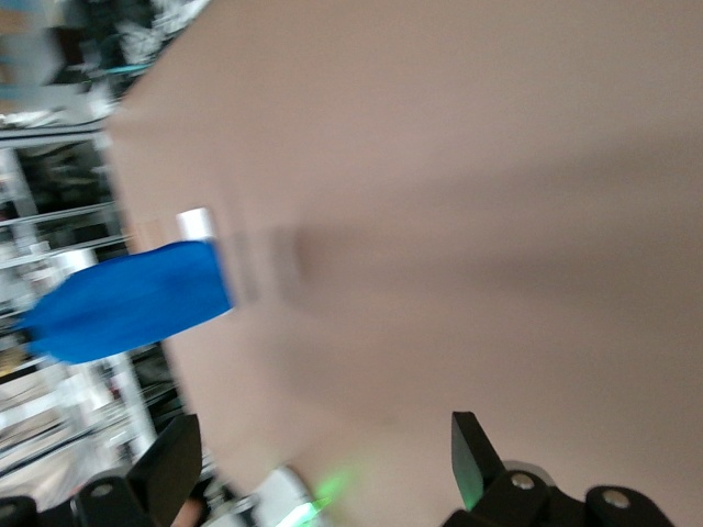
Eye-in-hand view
What's the distance to the towel @ column 129, row 300 from the camera position (cm)? Answer: 72.1 cm.
Is the spot at pixel column 224, row 372 at less than 50 cm from the camera? Write 1 for yes and 0 for no. Answer: 0
distance from camera to the spot at pixel column 339, row 289 (cm)? Answer: 64.8 cm.
Does the camera see the spot at pixel column 157, row 493 from a shorter distance than the spot at pixel column 421, row 90? Write 1 for yes and 0 for no. Answer: 1
What's the distance from my viewpoint to the spot at pixel column 678, row 389 (cm)? Answer: 34.8 cm.
How far does the spot at pixel column 685, row 223 lie from the point of view of this shot (cm)? Answer: 31.2 cm.
